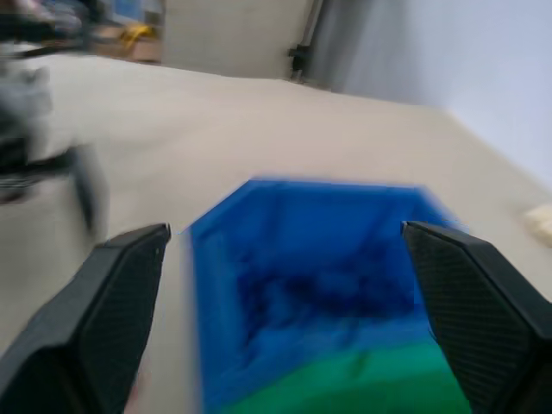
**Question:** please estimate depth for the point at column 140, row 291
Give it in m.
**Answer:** Roughly 0.077 m.

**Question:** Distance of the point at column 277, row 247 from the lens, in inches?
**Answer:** Roughly 9.3 in.

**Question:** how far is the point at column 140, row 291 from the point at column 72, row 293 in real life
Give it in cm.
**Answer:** Roughly 1.7 cm.

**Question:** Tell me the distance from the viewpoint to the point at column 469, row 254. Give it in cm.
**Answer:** Roughly 7.0 cm.

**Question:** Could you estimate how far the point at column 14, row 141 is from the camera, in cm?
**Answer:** Roughly 17.3 cm.

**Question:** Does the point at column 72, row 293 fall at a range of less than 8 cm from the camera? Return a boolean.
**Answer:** True

